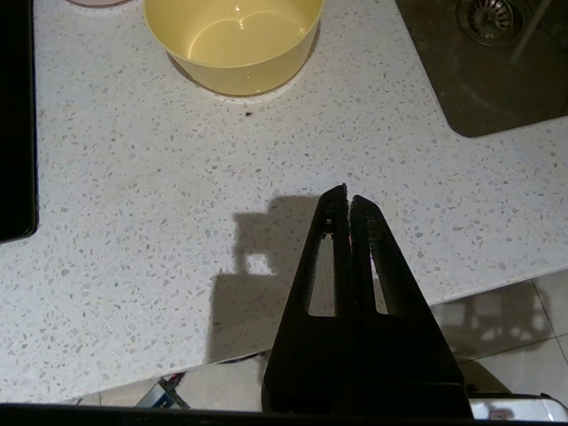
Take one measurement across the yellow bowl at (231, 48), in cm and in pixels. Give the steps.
Actual size ~ 10.2 cm
Edges: (165, 48), (311, 48)
Apparent size = 311 - 165 = 146 px
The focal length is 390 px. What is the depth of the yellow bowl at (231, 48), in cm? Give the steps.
Depth = focal length * actual size / apparent size = 390 * 10.2 / 146 = 27.2 cm
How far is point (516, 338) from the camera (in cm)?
84.4
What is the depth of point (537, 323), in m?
0.869
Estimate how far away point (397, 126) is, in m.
0.269
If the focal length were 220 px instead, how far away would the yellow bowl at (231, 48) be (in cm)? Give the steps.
Depth = focal length * actual size / apparent size = 220 * 10.2 / 146 = 15.4 cm
